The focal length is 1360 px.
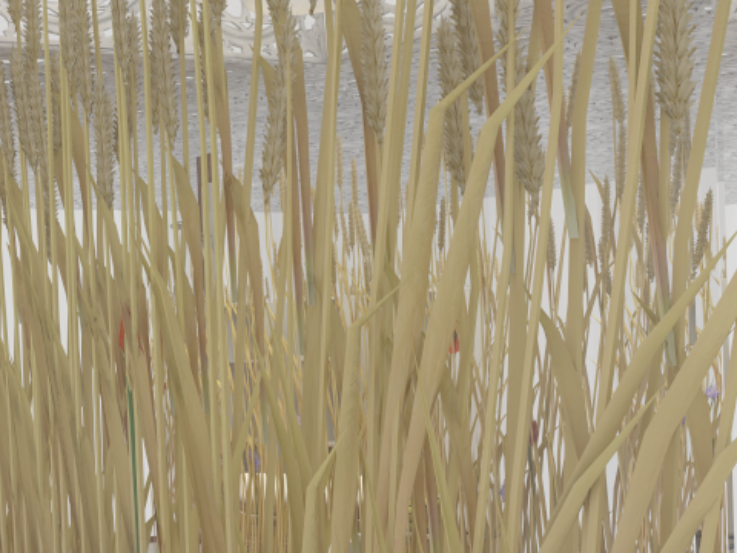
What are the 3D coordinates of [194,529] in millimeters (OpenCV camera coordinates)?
(-135, 196, 1041)

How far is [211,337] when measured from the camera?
1.01 metres

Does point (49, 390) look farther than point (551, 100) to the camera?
Yes

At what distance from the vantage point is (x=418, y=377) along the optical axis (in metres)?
0.78

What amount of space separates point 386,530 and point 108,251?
49 centimetres

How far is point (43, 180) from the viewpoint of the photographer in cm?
135

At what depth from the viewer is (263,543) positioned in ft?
3.09

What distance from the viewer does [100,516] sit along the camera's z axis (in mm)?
1221

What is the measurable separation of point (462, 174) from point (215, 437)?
359 mm

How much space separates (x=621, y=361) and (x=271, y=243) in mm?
350

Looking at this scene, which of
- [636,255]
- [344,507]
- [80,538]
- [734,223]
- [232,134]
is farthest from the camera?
[80,538]

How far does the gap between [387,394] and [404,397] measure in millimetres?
18

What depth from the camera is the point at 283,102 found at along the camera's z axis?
91cm

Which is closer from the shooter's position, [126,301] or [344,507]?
[344,507]

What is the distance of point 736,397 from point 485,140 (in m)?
0.21

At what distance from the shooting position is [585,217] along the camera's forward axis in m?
0.66

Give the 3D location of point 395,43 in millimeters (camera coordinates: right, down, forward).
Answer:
(14, -132, 796)

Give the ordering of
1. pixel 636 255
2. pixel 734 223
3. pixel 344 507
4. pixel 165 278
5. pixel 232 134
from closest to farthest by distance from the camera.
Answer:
pixel 734 223, pixel 636 255, pixel 344 507, pixel 232 134, pixel 165 278

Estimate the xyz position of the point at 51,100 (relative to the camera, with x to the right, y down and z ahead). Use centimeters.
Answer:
(-31, -17, 133)

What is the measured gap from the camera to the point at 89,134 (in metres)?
1.23

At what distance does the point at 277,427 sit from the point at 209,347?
119mm

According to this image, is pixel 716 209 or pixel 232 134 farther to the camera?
pixel 232 134

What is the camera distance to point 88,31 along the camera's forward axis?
123 centimetres
